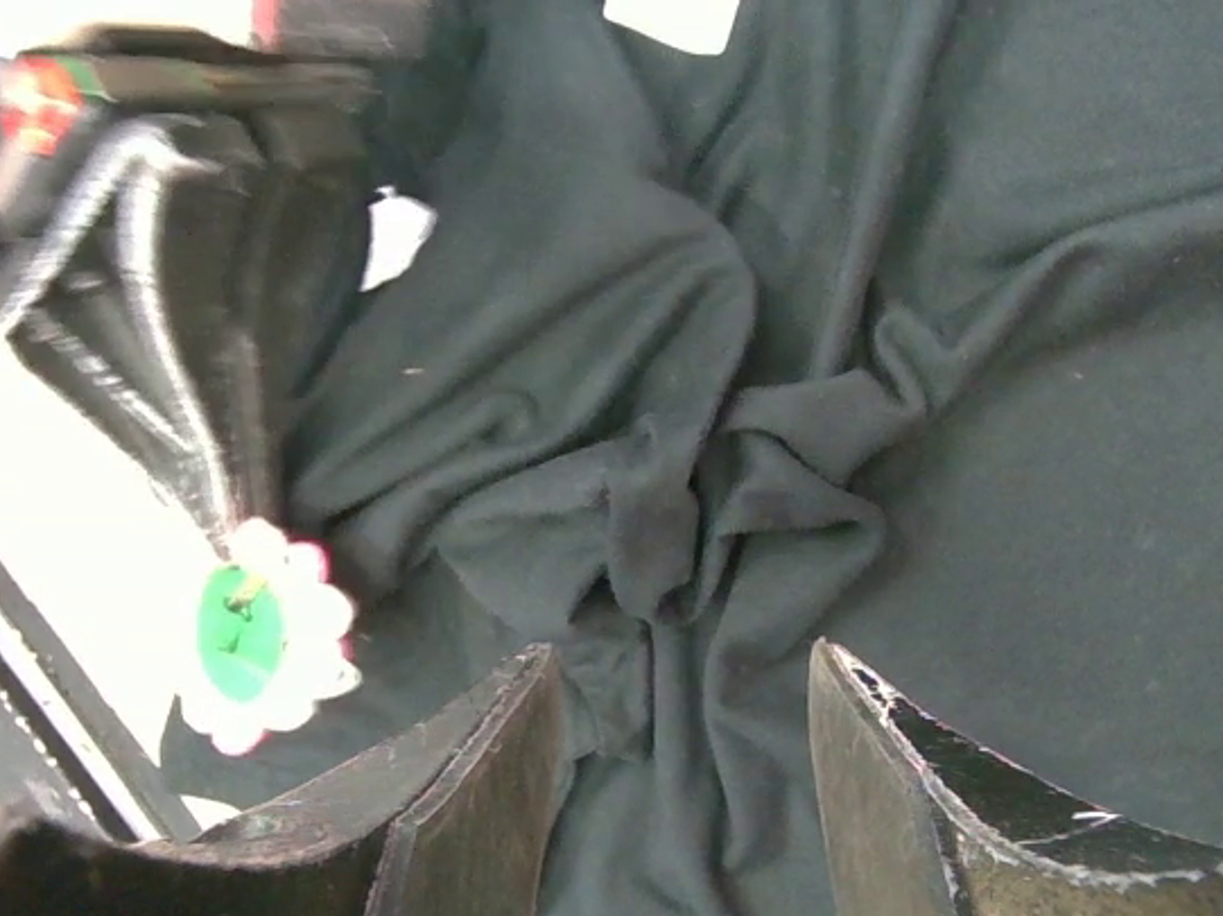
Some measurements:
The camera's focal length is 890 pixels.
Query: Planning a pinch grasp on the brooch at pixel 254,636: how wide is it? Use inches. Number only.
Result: 1.8
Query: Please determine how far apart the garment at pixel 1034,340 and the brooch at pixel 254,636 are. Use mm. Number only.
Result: 225
